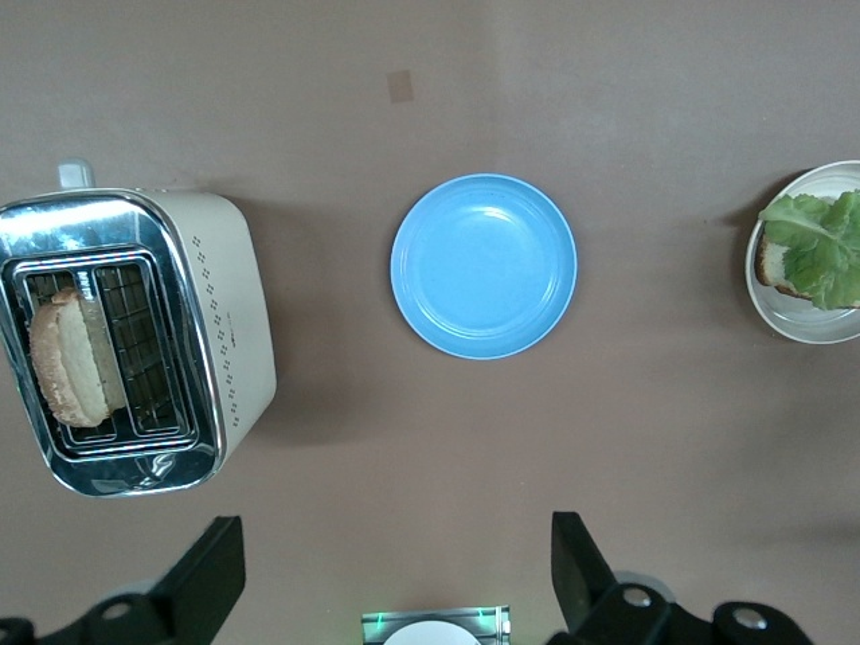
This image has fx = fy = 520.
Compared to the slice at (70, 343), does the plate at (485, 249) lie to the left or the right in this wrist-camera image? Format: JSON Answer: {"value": "right"}
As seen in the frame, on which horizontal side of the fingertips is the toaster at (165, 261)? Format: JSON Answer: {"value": "left"}
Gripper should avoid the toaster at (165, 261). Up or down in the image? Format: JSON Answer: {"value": "down"}
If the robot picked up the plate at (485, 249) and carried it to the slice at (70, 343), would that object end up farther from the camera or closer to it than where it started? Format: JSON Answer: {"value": "closer"}
